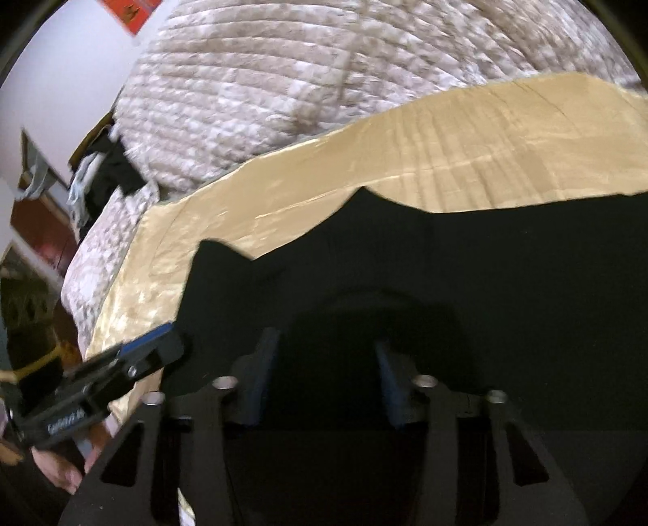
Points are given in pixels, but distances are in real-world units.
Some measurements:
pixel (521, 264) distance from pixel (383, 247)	3 in.
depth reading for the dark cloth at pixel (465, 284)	4 in.
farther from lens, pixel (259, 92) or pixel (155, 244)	Pixel (155, 244).
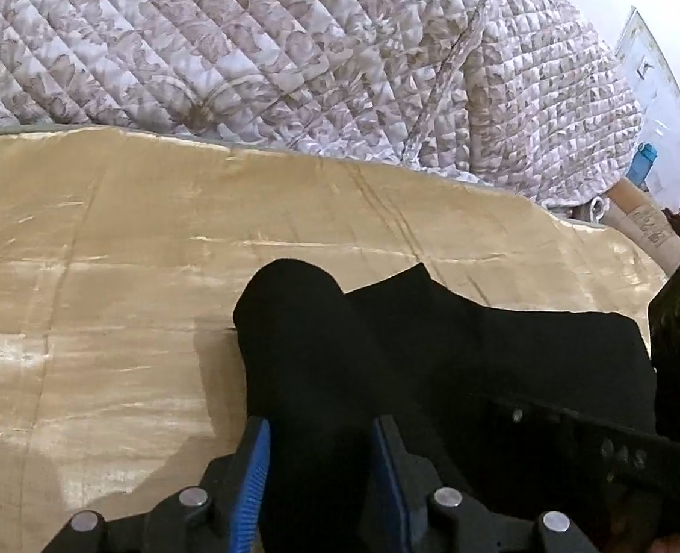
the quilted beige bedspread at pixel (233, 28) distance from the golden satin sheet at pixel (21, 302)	14 in.
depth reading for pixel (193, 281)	8 in.
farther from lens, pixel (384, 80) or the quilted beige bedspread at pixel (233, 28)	Pixel (384, 80).
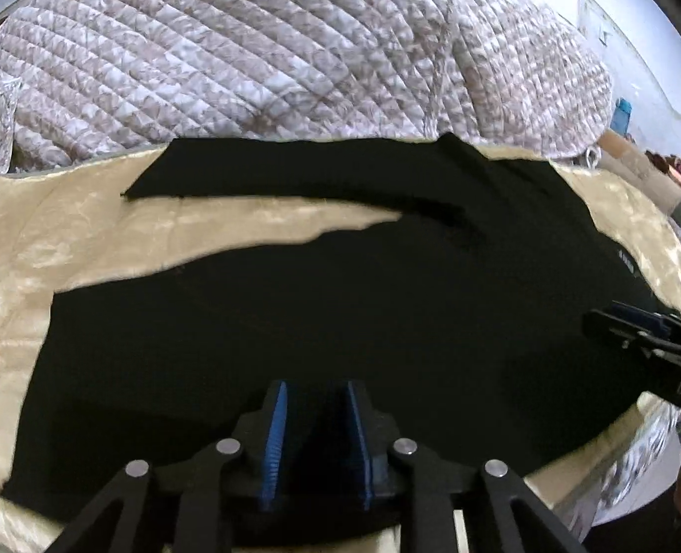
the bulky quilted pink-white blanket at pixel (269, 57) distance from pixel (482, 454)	20 in.
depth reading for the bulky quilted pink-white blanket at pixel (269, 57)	14 in.
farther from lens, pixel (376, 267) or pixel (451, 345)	Pixel (376, 267).
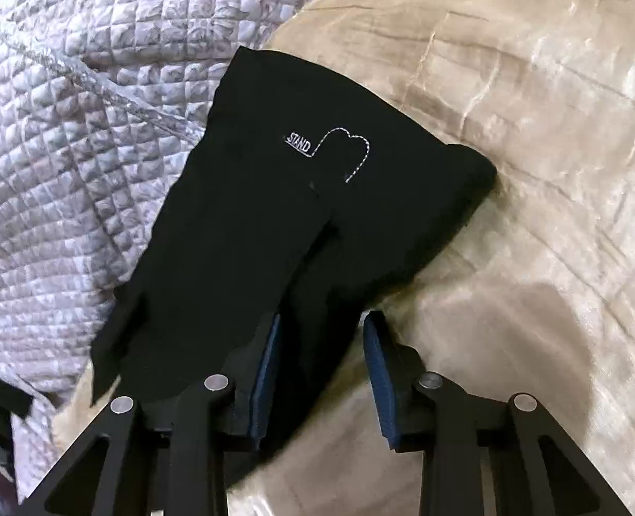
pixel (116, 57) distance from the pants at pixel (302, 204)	14 in.
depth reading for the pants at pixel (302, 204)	6 in.
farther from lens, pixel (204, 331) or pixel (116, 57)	Pixel (116, 57).
